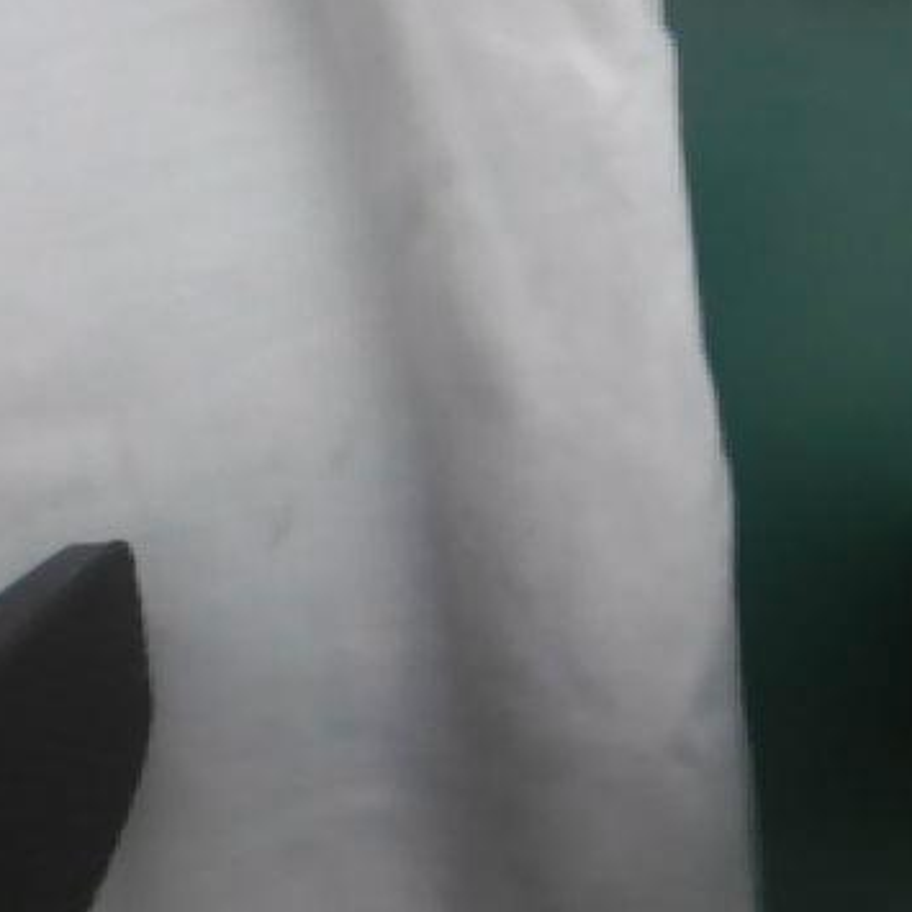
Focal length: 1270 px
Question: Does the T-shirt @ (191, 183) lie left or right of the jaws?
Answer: left

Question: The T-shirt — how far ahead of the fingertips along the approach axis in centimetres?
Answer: 1.4 cm

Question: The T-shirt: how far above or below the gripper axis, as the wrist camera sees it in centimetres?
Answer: up 4.1 cm

